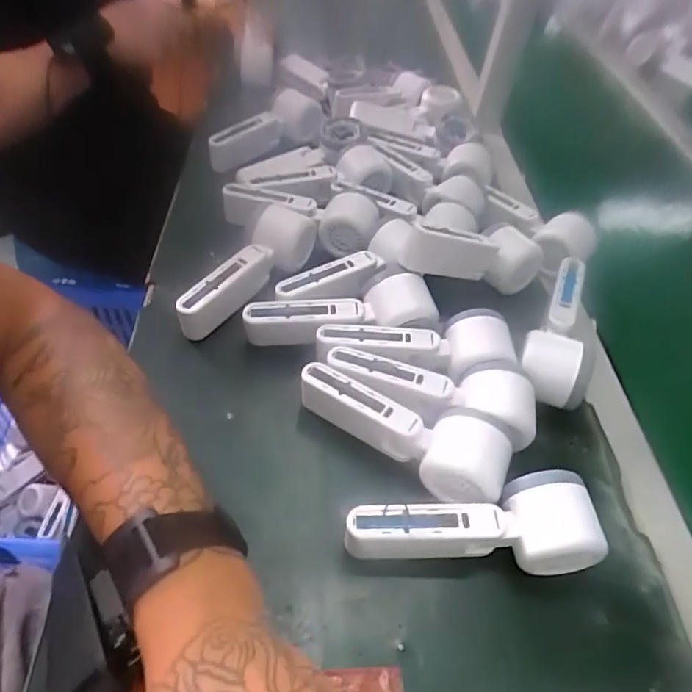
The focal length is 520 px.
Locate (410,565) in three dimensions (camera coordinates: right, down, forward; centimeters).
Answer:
(4.4, 15.0, 35.3)

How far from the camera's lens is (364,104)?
0.609 meters

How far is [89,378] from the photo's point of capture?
0.298 metres

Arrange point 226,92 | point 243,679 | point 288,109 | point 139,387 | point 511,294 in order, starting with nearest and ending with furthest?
point 243,679, point 139,387, point 511,294, point 288,109, point 226,92

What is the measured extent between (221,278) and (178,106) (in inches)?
18.42

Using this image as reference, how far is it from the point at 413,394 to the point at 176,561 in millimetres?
218

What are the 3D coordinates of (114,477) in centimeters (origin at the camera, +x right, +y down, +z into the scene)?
(-11.8, 6.7, 26.2)

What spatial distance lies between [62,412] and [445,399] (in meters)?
0.259

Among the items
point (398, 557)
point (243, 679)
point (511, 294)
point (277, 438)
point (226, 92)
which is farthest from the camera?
point (226, 92)

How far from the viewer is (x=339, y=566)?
35.4 cm

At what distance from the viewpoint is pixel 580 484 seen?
13.56 inches

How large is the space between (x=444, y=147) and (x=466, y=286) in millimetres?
211

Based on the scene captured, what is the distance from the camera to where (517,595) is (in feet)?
1.124

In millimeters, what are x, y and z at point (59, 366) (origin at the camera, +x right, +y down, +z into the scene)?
(-165, 12, 298)

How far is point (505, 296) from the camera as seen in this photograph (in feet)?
1.713

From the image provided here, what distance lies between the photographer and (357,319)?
0.434 metres

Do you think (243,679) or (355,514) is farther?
(355,514)

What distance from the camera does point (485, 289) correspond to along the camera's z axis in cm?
50.8

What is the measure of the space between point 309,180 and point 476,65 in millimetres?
503

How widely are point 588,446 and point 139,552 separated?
1.124 ft

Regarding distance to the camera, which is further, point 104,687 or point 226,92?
point 226,92

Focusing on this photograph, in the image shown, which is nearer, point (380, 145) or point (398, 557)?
point (398, 557)

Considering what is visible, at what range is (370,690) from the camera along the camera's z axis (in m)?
0.271
